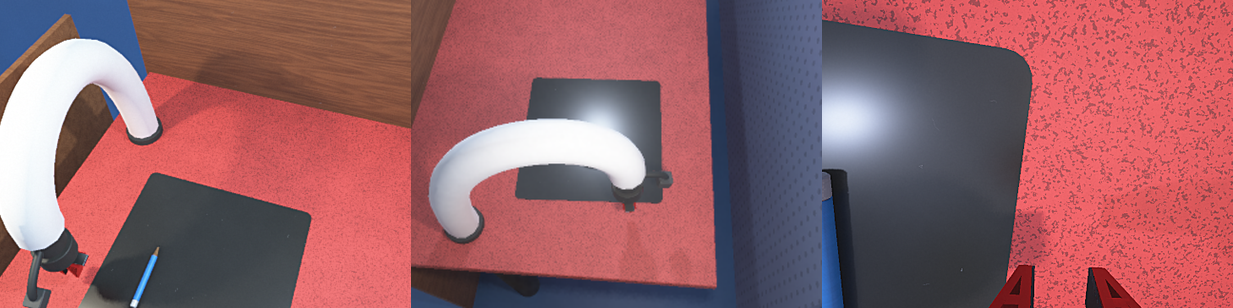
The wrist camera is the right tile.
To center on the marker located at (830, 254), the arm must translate left.
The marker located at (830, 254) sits 0.133 m from the camera.
